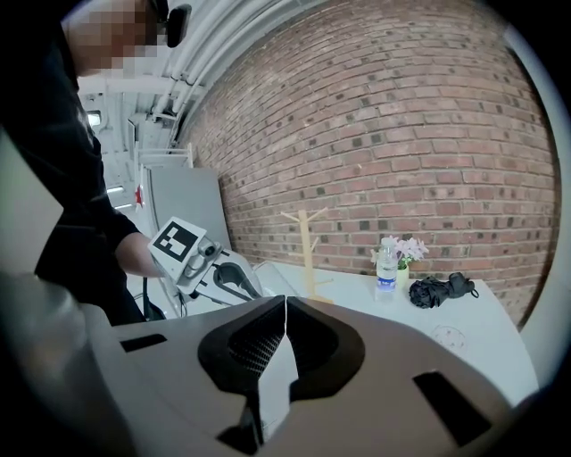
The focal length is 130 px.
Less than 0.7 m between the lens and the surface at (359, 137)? yes
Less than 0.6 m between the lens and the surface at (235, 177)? no
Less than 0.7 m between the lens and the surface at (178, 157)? no
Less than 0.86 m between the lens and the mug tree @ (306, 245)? yes
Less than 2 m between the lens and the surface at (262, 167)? yes
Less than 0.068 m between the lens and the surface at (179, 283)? no
